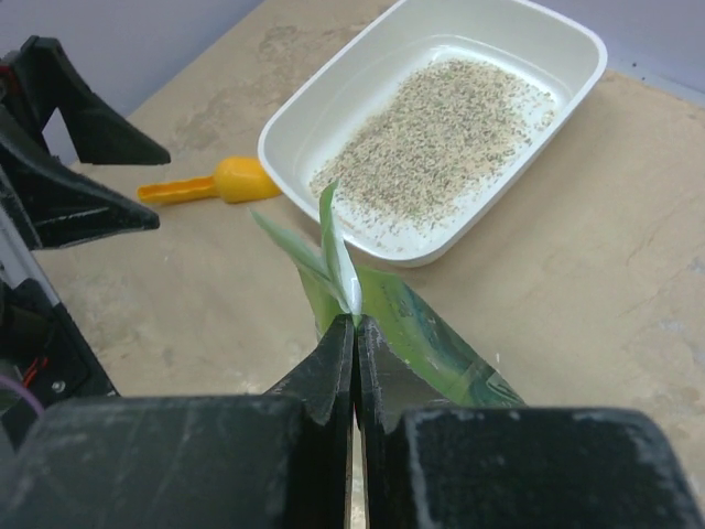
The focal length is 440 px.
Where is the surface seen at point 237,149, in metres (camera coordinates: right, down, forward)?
(-0.178, -0.175, 0.623)

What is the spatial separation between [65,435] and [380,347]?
0.08 metres

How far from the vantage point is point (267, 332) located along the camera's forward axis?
1.629ft

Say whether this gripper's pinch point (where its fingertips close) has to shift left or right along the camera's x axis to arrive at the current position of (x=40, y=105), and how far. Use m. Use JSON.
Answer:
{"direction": "left", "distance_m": 0.240}

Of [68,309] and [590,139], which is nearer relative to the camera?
[590,139]

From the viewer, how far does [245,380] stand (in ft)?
1.57

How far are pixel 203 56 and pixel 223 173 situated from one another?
308mm

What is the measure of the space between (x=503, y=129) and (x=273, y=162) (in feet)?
0.93

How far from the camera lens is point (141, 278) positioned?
0.57m

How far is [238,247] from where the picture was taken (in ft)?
1.81

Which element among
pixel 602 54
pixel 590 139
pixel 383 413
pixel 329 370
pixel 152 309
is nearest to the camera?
pixel 383 413

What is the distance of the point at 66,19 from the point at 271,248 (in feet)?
1.50

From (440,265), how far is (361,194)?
0.14 m

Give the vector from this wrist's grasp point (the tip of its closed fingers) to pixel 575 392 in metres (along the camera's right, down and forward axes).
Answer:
(0.201, 0.095, 0.250)

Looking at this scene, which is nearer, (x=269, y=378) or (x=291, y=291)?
(x=269, y=378)

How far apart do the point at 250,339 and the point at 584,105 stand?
0.49 metres

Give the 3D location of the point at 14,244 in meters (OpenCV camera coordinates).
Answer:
(-0.524, -0.041, 0.648)

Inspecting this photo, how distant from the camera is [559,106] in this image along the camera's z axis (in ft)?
1.72

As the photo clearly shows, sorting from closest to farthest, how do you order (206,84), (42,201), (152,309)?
(42,201) → (152,309) → (206,84)

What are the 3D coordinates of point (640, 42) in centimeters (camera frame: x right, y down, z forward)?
(34.2, -28.0, 52.4)

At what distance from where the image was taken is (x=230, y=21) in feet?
2.50

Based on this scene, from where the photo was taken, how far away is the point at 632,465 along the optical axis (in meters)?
0.03

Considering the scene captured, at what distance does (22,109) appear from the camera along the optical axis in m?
0.31

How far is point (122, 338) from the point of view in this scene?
21.16 inches

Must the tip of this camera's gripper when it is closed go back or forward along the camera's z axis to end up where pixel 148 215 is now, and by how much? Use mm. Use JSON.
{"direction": "forward", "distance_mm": 178}

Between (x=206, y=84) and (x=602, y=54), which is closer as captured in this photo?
(x=602, y=54)

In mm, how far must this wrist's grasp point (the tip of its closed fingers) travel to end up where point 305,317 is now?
350
